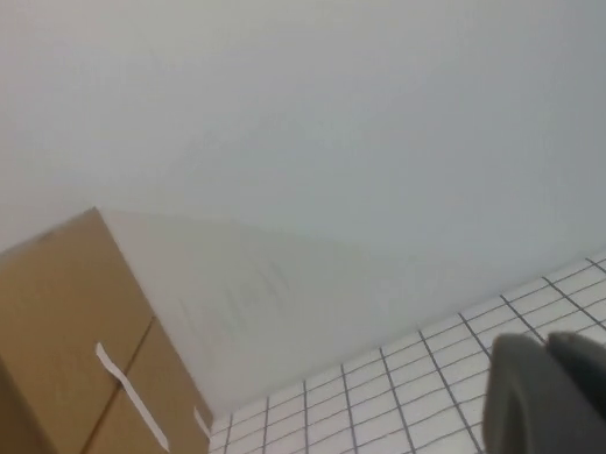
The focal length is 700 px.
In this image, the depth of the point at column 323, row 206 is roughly 75.5 cm.
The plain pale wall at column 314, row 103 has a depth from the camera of 72.2 cm.
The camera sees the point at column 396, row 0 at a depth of 69.6 cm.
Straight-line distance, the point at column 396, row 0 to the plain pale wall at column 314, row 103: 12.4 cm.
